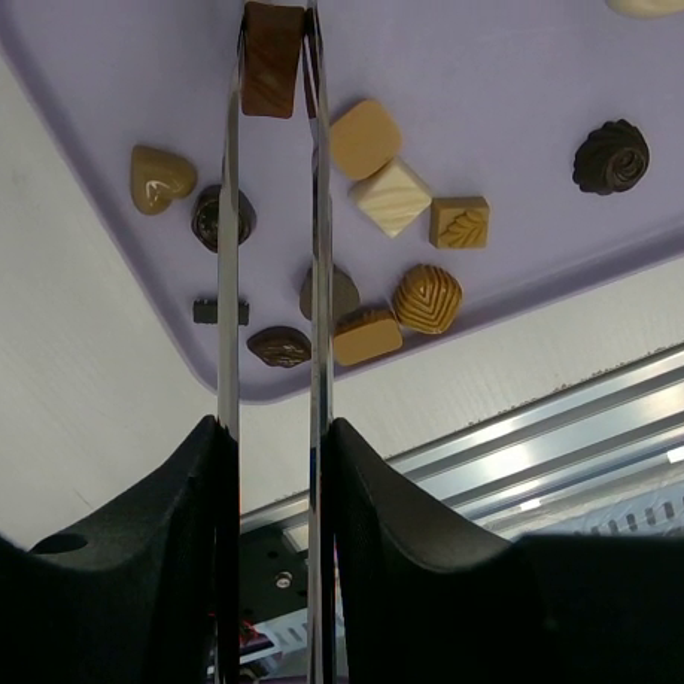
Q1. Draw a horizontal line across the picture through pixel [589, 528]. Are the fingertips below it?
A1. No.

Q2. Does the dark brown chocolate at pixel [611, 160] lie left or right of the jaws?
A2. Pretty sure it's right.

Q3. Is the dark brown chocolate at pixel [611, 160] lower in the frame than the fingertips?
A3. No.

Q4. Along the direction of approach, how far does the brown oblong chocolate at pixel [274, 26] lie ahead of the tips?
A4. Roughly 11.9 cm.

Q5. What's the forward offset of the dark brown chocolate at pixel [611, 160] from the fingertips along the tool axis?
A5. The dark brown chocolate at pixel [611, 160] is 12.8 cm ahead.

